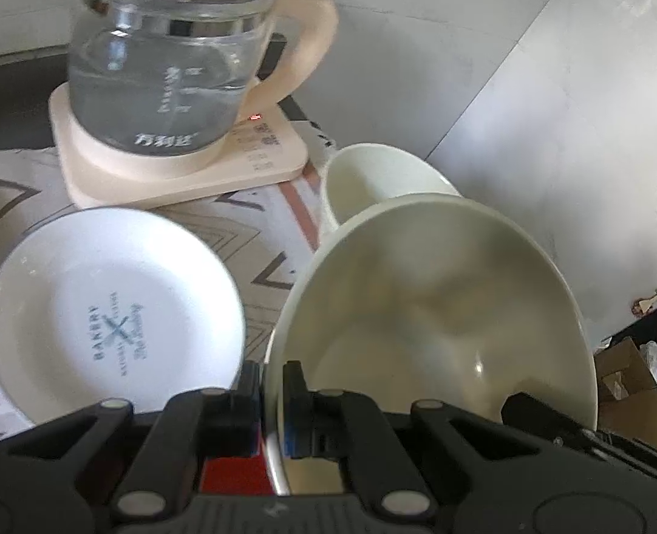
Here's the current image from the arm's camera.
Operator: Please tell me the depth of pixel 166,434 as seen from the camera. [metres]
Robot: Approx. 0.077 metres.
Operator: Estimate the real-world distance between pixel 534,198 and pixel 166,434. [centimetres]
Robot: Approx. 93.6 centimetres.
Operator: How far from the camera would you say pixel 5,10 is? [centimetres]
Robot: Approx. 27.5 centimetres.
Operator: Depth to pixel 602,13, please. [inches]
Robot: Approx. 24.5 inches.
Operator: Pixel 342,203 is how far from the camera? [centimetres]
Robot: Approx. 39.3 centimetres.
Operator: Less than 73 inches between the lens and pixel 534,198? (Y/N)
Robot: Y.
